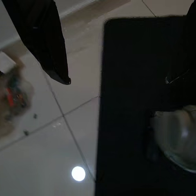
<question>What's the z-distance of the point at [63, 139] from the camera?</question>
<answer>0.644 m.</answer>
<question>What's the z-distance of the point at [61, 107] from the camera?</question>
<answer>0.686 m.</answer>
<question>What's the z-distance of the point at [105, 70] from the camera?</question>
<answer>0.712 m.</answer>
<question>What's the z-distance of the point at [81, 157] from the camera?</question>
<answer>0.613 m.</answer>
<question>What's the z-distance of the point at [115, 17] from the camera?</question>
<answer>0.802 m.</answer>
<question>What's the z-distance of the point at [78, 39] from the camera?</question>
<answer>0.777 m.</answer>
